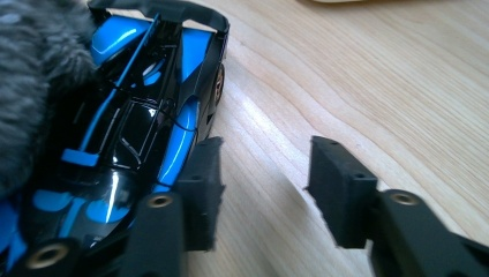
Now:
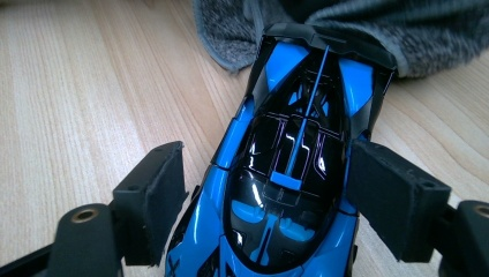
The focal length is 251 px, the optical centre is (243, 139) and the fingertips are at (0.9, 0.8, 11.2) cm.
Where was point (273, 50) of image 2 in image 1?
[104, 23]
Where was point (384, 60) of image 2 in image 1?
[218, 23]
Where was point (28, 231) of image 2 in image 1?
out of view
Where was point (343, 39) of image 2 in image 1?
[180, 7]
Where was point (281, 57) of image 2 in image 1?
[114, 30]
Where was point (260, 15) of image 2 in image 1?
out of view
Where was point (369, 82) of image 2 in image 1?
[204, 48]
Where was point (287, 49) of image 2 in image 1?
[123, 21]
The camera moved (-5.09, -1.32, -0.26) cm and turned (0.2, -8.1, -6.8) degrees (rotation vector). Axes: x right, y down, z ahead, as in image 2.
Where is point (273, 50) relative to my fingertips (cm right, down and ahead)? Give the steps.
In image 1: (104, 23)
Lens distortion: small
Corrected for the turn = (104, 23) rotated by (-0.2, 8.1, 6.8) degrees = (161, 18)
Parallax in x = 161 - 273 = -112 px
Pixels from centre = 161 - 243 = -82 px
Depth = (focal length * move right - pixels from centre * move ahead) / parallax = (251 * (-5.09) - (-82) * (-0.26)) / (-112) = (-1277.59 - 21.32) / (-112) = -1298.91 / (-112) = 11.6 cm
Right of the camera = (x - centre x) * depth / focal length = (273 - 243) * 11.6 / 251 = 1.4 cm
Down from the camera = (y - centre y) * depth / focal length = (50 - 139) * 11.6 / 251 = -4.1 cm
Offset = (right, down, depth) - fingertips = (1.4, -4.1, 11.6) - (0.9, 0.8, 11.2) = (0.5, -4.9, 0.4) cm
If I closed now, would that point be between the fingertips? no
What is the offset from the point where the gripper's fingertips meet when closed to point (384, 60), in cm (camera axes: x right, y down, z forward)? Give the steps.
In image 1: (218, 23)
Lens distortion: small
Corrected for the turn = (218, 23) rotated by (-0.2, 8.1, 6.8) degrees = (267, 24)
Parallax in x = 267 - 384 = -117 px
Pixels from centre = 267 - 243 = 24 px
Depth = (focal length * move right - pixels from centre * move ahead) / parallax = (251 * (-5.09) - 24 * (-0.26)) / (-117) = (-1277.59 - (-6.24)) / (-117) = -1271.35 / (-117) = 10.9 cm
Right of the camera = (x - centre x) * depth / focal length = (384 - 243) * 10.9 / 251 = 6.1 cm
Down from the camera = (y - centre y) * depth / focal length = (60 - 139) * 10.9 / 251 = -3.4 cm
Offset = (right, down, depth) - fingertips = (6.1, -3.4, 10.9) - (0.9, 0.8, 11.2) = (5.2, -4.2, -0.3) cm
If I closed now, would that point be between the fingertips? no
